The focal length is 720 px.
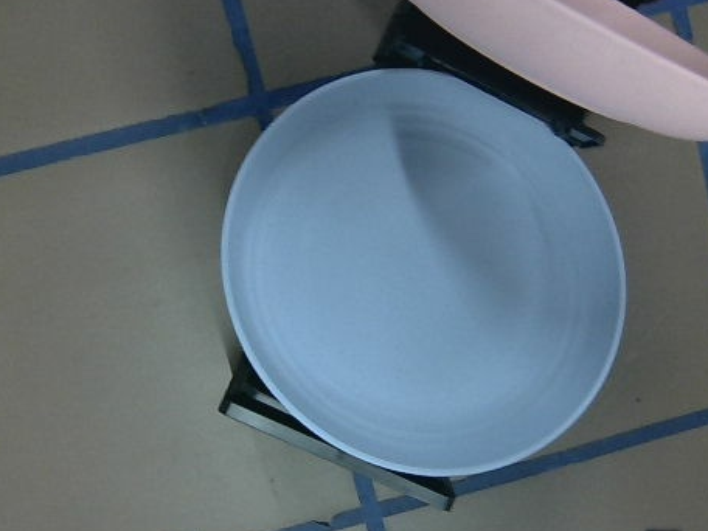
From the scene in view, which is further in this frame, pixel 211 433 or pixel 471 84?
pixel 211 433

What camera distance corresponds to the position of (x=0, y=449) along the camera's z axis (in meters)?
0.377

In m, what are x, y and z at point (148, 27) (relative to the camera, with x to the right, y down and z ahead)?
(-0.106, -0.123, 0.376)

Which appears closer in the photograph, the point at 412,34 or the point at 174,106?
the point at 412,34

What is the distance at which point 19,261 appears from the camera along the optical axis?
0.374 metres

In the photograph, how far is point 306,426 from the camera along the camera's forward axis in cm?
33.9

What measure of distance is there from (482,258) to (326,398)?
0.112 metres

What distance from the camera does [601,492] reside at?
0.406 m

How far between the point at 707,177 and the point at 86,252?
0.342m

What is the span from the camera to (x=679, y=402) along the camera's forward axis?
40.8cm

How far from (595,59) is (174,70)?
0.225 meters

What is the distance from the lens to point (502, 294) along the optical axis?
1.276 ft

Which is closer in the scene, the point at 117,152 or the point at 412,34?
the point at 412,34

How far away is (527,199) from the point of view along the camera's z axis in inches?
15.12

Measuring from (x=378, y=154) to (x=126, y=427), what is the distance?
0.648 feet

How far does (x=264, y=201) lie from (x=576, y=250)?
0.163 meters

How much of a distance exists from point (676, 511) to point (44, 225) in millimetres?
386

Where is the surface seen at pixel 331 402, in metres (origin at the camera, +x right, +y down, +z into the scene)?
(-0.012, 0.070, 0.366)

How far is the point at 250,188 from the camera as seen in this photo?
35.1 centimetres

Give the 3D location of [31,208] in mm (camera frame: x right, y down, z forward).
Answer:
(-166, -29, 373)

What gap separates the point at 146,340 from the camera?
382 mm
